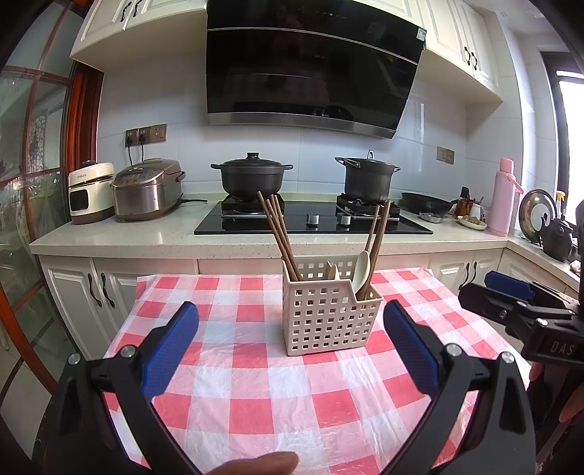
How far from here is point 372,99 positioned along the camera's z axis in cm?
82.9

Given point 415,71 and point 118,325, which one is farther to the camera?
point 415,71

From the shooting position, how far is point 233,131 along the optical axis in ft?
3.173

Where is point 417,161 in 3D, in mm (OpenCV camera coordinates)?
(763, -475, 1146)

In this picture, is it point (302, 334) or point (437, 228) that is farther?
point (437, 228)

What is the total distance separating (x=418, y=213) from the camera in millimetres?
1000

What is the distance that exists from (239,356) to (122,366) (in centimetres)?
30.5

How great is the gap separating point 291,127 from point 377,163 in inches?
19.02

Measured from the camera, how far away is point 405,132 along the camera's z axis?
1.076m

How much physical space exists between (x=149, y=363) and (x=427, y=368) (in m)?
0.106

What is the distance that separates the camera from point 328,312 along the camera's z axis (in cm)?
30.6

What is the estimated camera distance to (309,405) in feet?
0.800

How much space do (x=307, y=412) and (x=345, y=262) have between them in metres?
0.244

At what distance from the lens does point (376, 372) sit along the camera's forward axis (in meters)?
0.296

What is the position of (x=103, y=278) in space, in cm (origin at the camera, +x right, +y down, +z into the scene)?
(-59.7, 12.1, 52.3)

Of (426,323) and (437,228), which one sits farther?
(437,228)

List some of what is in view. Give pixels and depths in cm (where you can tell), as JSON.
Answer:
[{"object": "black hob", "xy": [313, 222], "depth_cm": 66.7}, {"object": "red-checked tablecloth", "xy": [255, 401], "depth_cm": 24.6}, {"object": "pink flask", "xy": [505, 196]}, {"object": "counter", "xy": [145, 234], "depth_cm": 57.1}, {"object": "rice cooker", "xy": [145, 189], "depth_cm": 65.0}, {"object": "cream perforated utensil basket", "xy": [328, 318], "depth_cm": 31.0}]

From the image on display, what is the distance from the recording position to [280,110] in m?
0.857
